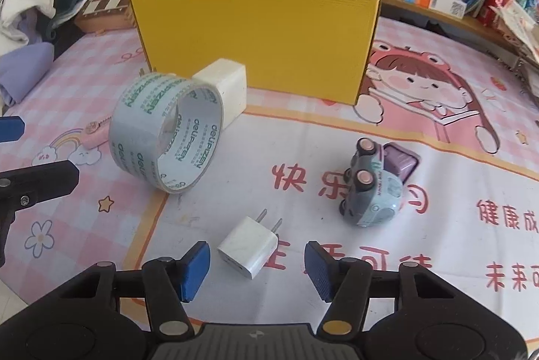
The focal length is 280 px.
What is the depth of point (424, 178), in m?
0.216
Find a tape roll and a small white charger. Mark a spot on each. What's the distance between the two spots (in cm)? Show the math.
Tape roll: pixel (165, 120), depth ≈ 15.5 cm
Small white charger: pixel (248, 246), depth ≈ 16.4 cm
Offset across the image ≈ 8.9 cm
Depth offset = 16.4 − 15.5 = 0.9 cm
Distance = √(offset across the image² + depth offset²) = √(8.9² + 0.9²) = 8.9 cm
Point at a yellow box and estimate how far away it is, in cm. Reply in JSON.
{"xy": [298, 19], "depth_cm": 20.7}
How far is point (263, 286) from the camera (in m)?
0.174
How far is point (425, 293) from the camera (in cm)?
6.9
